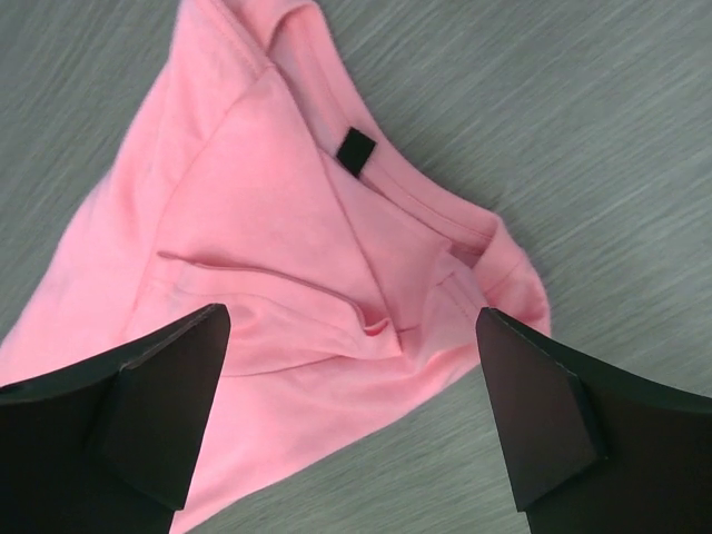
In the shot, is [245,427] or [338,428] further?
[245,427]

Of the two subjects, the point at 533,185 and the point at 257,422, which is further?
the point at 257,422

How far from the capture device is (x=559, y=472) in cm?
9.0

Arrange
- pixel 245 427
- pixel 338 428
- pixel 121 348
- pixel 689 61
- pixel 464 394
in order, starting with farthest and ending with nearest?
pixel 245 427, pixel 338 428, pixel 464 394, pixel 689 61, pixel 121 348

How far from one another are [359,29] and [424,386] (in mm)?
186

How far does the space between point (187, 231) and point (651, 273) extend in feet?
0.803

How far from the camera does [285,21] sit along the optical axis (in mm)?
212

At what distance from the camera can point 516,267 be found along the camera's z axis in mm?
206

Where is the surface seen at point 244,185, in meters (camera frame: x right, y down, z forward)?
(-0.063, -0.045, 0.242)

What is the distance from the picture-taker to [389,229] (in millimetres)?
225

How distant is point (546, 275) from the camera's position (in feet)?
0.690

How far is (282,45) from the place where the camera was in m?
0.217

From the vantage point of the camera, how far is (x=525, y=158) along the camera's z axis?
7.88 inches

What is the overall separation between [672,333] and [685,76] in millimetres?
112

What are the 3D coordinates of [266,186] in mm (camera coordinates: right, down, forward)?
(-50, -44, 238)

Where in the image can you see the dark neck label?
[356,150]

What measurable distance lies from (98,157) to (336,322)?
17.8 centimetres

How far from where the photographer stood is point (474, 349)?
22.3 centimetres
